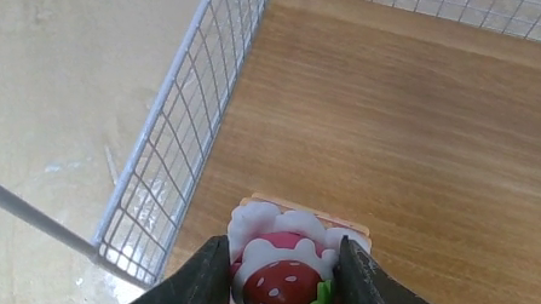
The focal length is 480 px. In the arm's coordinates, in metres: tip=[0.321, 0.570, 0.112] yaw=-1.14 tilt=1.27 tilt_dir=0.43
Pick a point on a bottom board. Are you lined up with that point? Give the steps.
Bottom board: pixel (500, 162)
Where the gripper would land, going straight down: (285, 246)
Error right in the picture ≈ 0.111 m
Error up in the picture ≈ 0.067 m
Picture right, in the arm's axes = (cos(yaw), sin(yaw)) = (cos(-1.14), sin(-1.14)) = (0.418, -0.909)
Picture up, in the arm's axes = (-sin(yaw), cos(yaw)) = (0.909, 0.418)
Move = error right × picture right + error up × picture up = 0.111 × (0.418, -0.909) + 0.067 × (0.909, 0.418) = (0.107, -0.073) m
Target = tip + move = (0.321, 0.570) + (0.107, -0.073) = (0.428, 0.497) m
Distance to move = √(0.107² + (-0.073)²) = 0.130 m
Lined up (within 0.02 m)? 0.130 ≥ 0.02, so no
